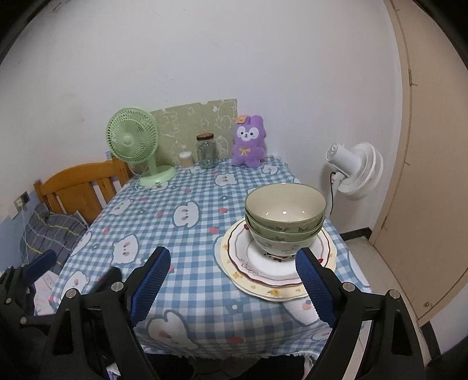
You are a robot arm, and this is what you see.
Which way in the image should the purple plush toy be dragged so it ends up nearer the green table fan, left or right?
left

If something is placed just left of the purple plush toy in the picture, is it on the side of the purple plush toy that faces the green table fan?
yes

